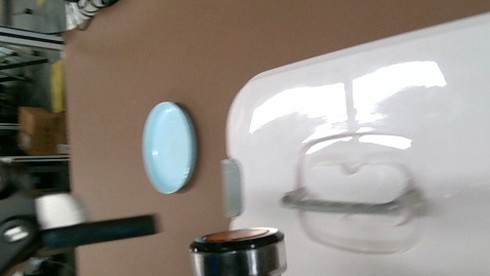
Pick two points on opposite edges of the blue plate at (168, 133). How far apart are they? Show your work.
True span ≈ 18.3 cm
Edges: (169, 102), (169, 193)
Span in pixels = 193 − 102 = 91 px
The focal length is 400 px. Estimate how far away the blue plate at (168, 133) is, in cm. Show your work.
Distance = focal length × true span / span in pixels = 400 × 18.3 / 91 = 80.4 cm
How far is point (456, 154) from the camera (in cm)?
26.6
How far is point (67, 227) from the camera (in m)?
0.181
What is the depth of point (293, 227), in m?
0.378
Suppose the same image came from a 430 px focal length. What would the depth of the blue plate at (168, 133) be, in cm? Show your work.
Distance = focal length × true span / span in pixels = 430 × 18.3 / 91 = 86.5 cm
